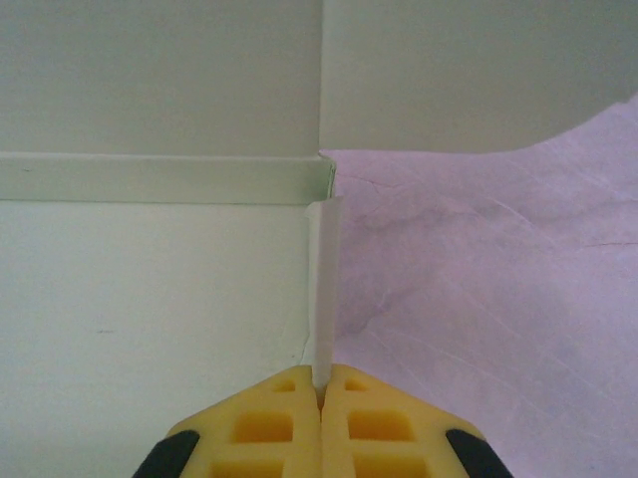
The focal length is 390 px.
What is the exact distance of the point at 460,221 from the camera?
148mm

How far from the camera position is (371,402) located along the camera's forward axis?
0.237 ft

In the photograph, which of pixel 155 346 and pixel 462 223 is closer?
pixel 155 346

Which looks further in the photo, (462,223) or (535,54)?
(462,223)

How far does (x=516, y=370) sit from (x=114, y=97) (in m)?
0.164

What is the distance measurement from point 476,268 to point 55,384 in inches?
5.82

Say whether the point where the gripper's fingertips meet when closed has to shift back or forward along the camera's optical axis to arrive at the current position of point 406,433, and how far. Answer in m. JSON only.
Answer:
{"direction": "back", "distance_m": 0.025}

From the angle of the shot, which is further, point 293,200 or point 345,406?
point 293,200

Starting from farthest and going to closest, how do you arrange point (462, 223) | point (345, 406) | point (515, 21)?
point (462, 223)
point (515, 21)
point (345, 406)

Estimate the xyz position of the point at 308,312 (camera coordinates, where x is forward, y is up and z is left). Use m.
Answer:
(0.117, -0.021, 0.002)

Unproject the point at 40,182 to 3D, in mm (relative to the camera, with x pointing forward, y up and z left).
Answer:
(121, 18, 85)

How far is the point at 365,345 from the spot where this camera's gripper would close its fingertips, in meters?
0.076

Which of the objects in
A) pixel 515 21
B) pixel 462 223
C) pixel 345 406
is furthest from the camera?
pixel 462 223

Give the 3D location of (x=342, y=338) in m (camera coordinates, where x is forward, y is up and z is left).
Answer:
(0.168, -0.042, -0.012)

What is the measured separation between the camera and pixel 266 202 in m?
0.119

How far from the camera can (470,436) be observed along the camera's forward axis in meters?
0.061

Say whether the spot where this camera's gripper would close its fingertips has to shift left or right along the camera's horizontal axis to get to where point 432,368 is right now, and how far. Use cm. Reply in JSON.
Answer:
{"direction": "right", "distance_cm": 4.5}

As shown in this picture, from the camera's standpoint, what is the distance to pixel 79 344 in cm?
12.1

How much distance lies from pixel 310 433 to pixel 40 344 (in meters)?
0.104

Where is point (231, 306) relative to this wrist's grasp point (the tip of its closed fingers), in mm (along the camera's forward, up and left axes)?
(26, 15, 27)

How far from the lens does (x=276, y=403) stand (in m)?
0.073

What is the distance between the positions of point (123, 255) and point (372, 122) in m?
0.090

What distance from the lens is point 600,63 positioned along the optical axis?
115 millimetres

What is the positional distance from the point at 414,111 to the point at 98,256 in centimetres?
10.9

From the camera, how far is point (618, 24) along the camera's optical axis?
0.374ft

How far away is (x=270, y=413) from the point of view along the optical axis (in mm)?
72

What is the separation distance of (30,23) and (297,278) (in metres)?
0.110
